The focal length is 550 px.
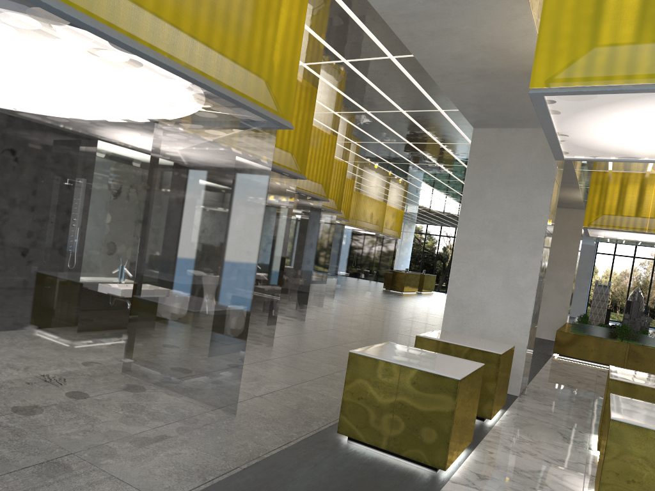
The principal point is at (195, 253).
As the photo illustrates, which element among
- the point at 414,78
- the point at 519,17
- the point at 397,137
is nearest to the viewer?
the point at 519,17

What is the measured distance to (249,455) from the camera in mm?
5995

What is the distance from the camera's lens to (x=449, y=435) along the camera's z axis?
6073 millimetres

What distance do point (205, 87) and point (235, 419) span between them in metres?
4.15

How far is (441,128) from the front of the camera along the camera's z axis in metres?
14.2

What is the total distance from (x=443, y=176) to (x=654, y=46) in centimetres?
1799

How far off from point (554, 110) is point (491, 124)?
5.95m

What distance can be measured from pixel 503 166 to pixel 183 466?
953 cm

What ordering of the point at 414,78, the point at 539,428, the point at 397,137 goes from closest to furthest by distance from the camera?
the point at 539,428 → the point at 414,78 → the point at 397,137

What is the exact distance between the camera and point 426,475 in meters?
6.15

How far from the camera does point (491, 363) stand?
8.50 m

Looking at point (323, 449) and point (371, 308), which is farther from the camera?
point (371, 308)

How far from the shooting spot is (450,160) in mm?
18213

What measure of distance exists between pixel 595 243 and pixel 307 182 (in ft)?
114

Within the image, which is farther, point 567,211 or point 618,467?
point 567,211

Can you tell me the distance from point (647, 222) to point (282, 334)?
1147cm

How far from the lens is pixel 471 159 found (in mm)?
11633

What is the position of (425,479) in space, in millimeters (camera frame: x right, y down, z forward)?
(2538, 2495, 6023)

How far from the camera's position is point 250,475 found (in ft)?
18.0

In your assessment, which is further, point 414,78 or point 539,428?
point 414,78

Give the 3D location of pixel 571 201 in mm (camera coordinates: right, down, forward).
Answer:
(13716, -1921, 19868)

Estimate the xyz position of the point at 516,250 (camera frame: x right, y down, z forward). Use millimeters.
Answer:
(6504, -58, 11038)

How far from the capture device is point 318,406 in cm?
825
